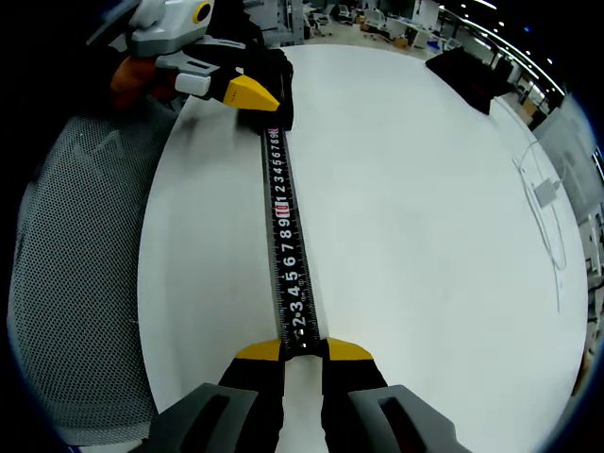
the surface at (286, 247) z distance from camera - 0.129 m.
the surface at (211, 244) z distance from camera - 0.147 m.
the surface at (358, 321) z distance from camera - 0.126 m.
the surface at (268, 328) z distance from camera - 0.127 m.
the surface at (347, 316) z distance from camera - 0.127 m.
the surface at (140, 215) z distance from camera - 0.166 m.
